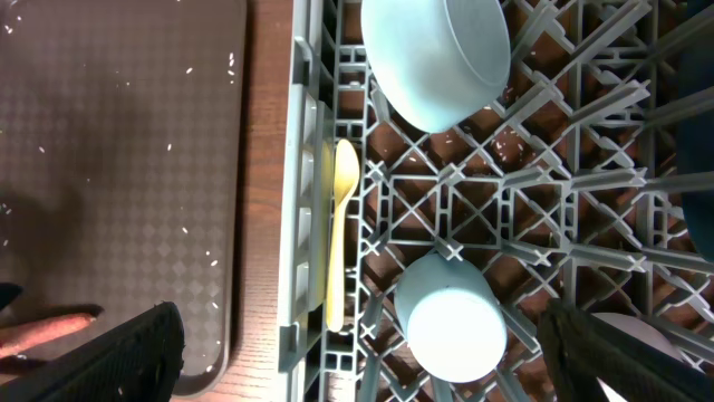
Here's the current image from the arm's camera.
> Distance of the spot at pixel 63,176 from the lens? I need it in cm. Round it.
37 cm.
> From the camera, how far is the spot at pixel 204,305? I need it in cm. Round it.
34 cm.
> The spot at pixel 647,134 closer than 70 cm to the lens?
Yes.
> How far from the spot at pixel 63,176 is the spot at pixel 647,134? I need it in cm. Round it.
54 cm.
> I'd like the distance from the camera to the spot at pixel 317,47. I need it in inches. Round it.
11 in.
